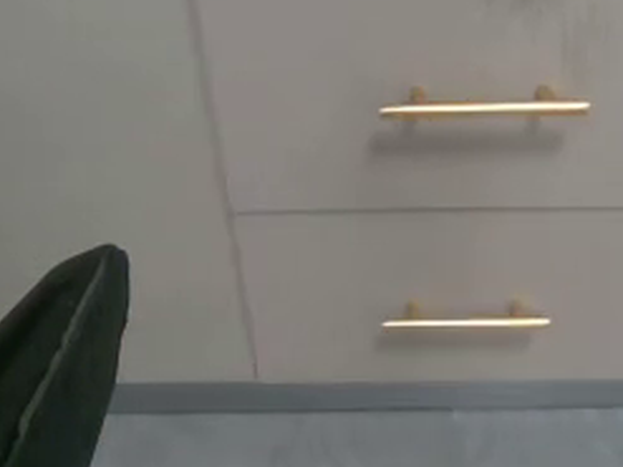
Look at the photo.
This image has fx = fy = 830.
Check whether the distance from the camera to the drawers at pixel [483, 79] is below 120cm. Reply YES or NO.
YES
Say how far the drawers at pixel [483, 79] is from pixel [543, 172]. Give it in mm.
103mm
